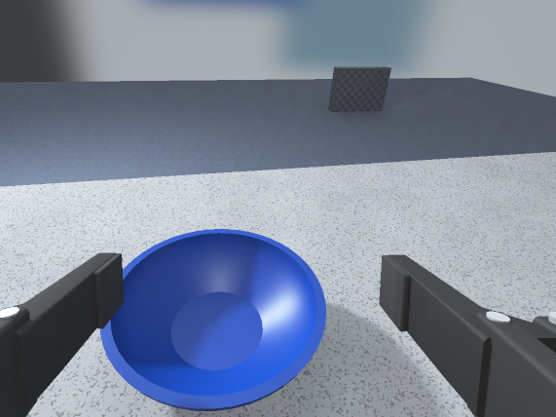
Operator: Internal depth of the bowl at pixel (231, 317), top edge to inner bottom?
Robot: Around 2.5 centimetres.
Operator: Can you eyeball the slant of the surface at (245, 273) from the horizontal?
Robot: Around 37 deg.
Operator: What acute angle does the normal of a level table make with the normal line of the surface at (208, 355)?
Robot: Around 0 deg.
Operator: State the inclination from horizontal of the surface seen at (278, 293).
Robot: Around 39 deg.
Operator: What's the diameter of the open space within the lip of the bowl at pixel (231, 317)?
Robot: Around 10.0 centimetres.
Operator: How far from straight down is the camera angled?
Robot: Around 58 deg.
